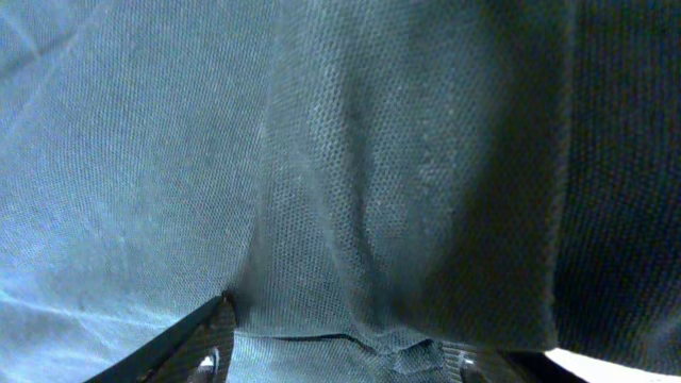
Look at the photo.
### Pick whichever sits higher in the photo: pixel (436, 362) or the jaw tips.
the jaw tips

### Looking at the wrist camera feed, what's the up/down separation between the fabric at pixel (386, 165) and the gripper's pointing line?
up by 4.4 cm

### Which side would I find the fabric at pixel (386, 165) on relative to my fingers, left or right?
right

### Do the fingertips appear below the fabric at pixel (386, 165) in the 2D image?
yes

